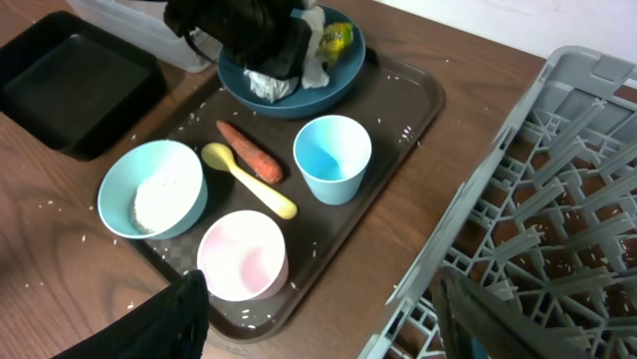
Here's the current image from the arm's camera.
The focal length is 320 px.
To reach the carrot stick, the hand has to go left.
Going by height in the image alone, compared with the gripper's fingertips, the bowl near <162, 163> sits higher.
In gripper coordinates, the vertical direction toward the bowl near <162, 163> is down.
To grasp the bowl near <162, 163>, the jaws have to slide left.
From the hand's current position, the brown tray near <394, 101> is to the right.
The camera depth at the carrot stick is 38.4 centimeters.
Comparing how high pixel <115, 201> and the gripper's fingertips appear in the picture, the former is higher.
